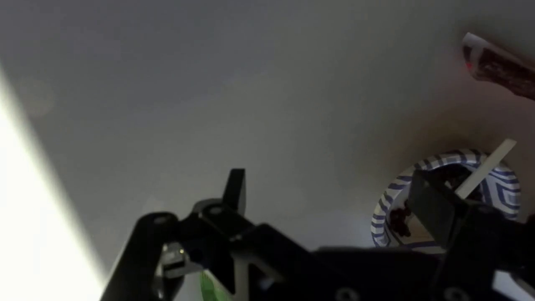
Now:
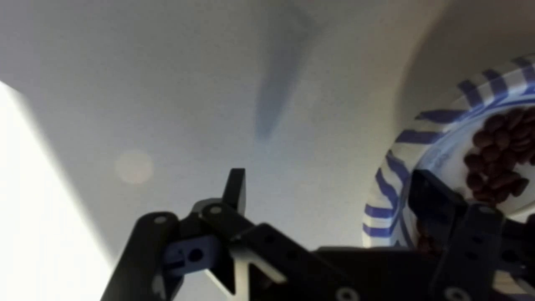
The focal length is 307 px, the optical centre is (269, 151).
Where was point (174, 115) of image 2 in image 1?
[116, 78]
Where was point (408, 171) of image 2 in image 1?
moved
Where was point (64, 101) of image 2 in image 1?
[27, 54]
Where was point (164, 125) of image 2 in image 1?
[107, 83]
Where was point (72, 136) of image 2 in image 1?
[32, 80]
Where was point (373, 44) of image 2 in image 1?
[247, 57]
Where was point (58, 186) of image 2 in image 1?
[15, 114]
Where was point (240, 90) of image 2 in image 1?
[164, 69]
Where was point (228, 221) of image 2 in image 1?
on the gripper
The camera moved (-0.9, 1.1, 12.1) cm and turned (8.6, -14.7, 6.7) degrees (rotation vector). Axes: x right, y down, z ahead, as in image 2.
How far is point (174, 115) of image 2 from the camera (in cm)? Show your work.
Match in image 1: (116, 78)
Lens distortion: small
With the camera's turn undone = (116, 78) rotated by (-8.6, 14.7, -6.7) degrees = (203, 142)
Disparity in x = 203 - 174 = 29 px
Pixels from centre = 203 - 269 = -66 px
Depth = (focal length * move right - pixels from centre * move ahead) / disparity = (307 * (-0.9) - (-66) * 12.1) / 29 = (-276.3 - (-798.6)) / 29 = 522.3 / 29 = 18.0 cm
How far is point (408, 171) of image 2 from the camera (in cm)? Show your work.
Match in image 1: it moved, so can't triangulate
Depth by eye: about 14.0 cm
